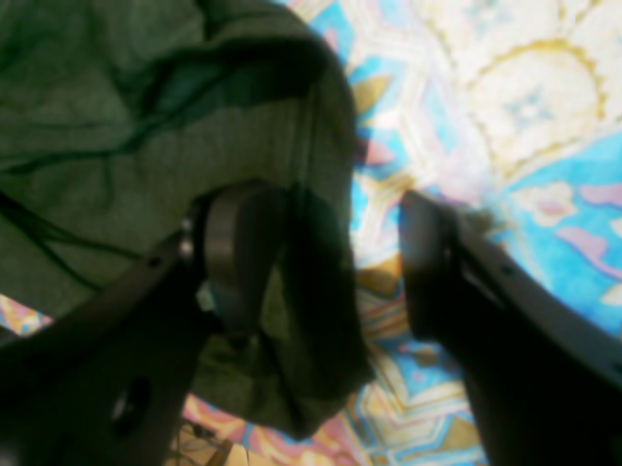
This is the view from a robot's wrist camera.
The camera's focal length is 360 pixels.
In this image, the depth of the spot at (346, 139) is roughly 0.104m.
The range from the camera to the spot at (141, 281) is 0.076m.
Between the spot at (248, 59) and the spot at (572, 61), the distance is 0.087m.
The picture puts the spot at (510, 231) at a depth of 0.105m.
